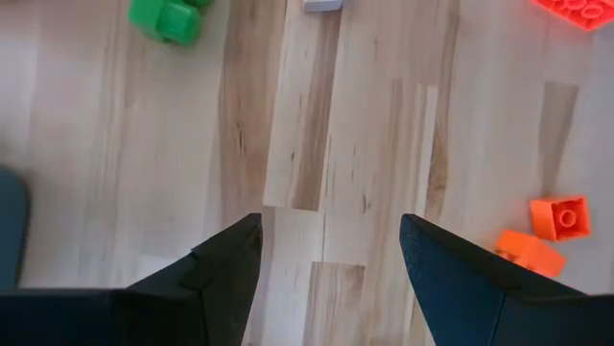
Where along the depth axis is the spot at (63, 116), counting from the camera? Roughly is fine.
about 23 centimeters
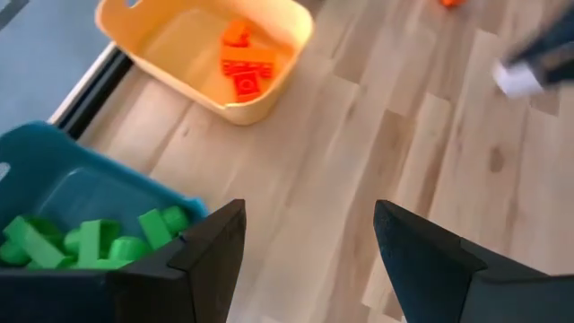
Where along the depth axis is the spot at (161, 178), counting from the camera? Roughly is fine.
about 32 centimeters
